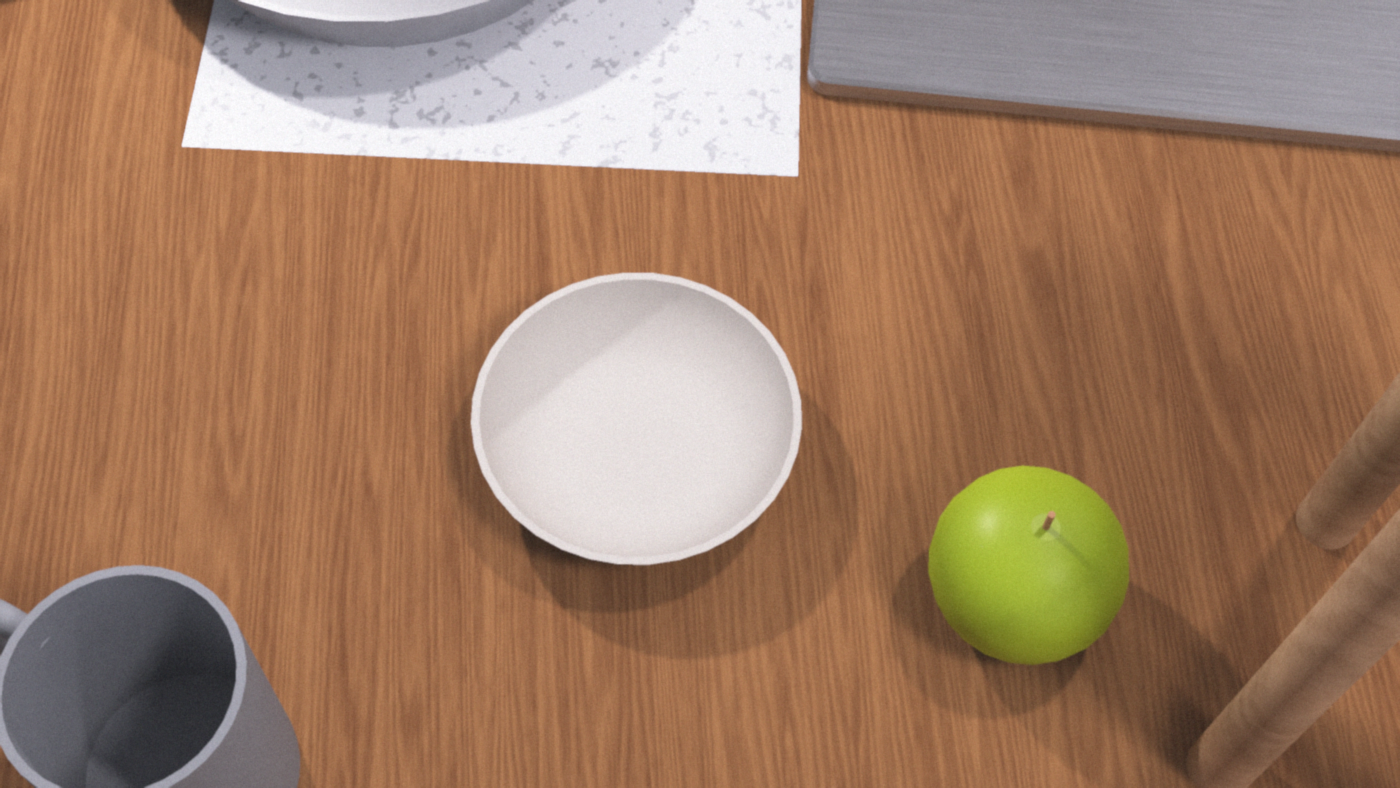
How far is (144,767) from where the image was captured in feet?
2.030

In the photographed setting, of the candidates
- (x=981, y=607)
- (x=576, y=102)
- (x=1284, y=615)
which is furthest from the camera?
(x=576, y=102)

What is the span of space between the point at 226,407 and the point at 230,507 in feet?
0.141

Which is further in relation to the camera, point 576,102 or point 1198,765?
point 576,102

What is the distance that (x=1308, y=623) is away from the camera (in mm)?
517

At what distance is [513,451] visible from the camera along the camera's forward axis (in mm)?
671

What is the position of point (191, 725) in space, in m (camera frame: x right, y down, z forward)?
(-0.178, 0.116, 0.626)

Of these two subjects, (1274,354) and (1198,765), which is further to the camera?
(1274,354)

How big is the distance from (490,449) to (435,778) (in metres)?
0.120

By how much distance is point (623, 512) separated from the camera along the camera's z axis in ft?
2.197

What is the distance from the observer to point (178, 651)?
614 millimetres

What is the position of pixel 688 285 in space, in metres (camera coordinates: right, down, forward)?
(-0.004, -0.042, 0.690)

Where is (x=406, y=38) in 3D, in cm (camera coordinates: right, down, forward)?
(-12.5, -15.2, 76.3)

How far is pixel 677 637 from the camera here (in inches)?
25.62

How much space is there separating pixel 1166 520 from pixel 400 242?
32.3 centimetres

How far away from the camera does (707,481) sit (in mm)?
677

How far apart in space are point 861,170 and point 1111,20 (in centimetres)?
13.4

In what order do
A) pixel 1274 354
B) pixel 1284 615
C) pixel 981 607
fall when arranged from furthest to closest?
pixel 1274 354, pixel 1284 615, pixel 981 607

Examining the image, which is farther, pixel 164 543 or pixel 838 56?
pixel 838 56

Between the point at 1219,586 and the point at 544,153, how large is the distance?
1.060 feet

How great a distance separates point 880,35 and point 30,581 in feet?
1.345

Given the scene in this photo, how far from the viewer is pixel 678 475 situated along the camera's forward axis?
67.8 centimetres

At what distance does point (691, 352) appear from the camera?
2.291 feet
